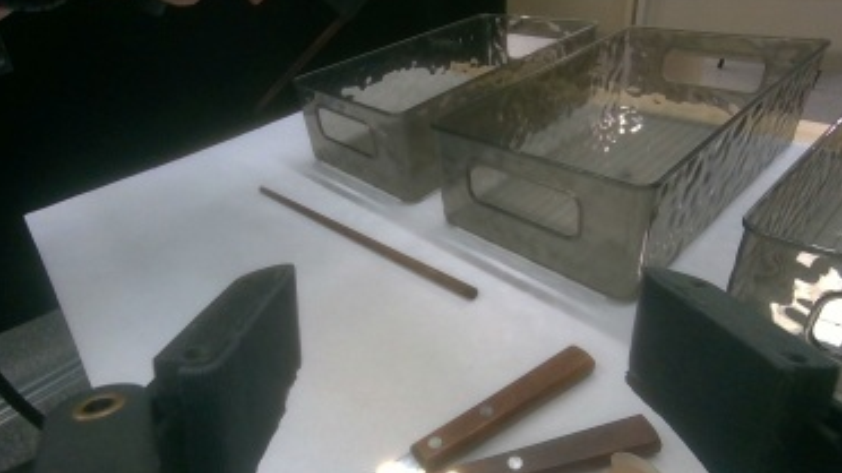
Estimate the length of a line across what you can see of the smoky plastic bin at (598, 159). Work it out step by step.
Actual size ~ 26.8 cm
Opposite edges: (480, 235), (816, 72)
Size in pixels = sqrt((816 - 480)**2 + (235 - 72)**2) = 373 px
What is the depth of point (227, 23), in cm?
117.7
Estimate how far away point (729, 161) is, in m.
0.296
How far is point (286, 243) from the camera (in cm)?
37.5
